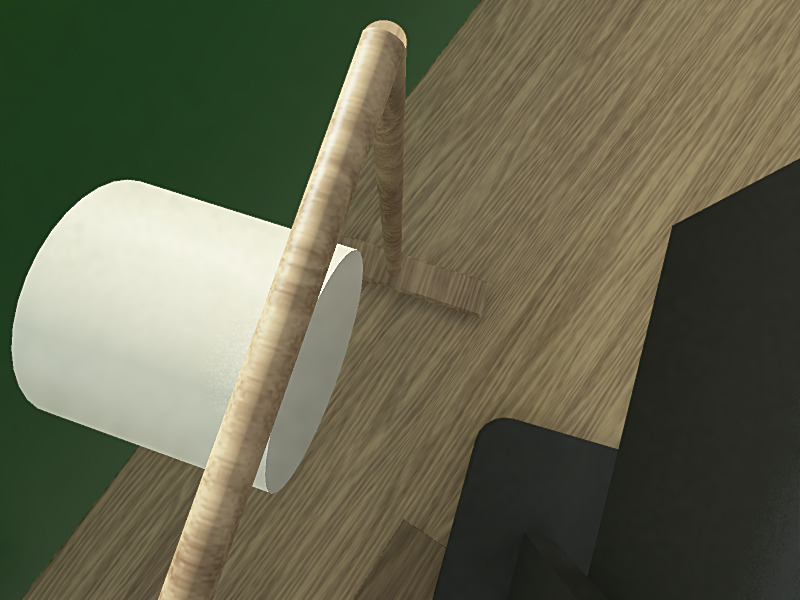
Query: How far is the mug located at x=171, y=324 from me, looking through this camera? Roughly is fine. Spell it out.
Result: seventeen centimetres
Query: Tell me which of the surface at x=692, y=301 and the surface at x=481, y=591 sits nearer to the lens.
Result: the surface at x=692, y=301
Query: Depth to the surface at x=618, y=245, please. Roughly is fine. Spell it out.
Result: fifty-one centimetres
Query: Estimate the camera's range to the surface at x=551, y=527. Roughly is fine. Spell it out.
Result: forty-seven centimetres
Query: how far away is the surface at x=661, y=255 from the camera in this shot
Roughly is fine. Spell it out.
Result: fifty-one centimetres
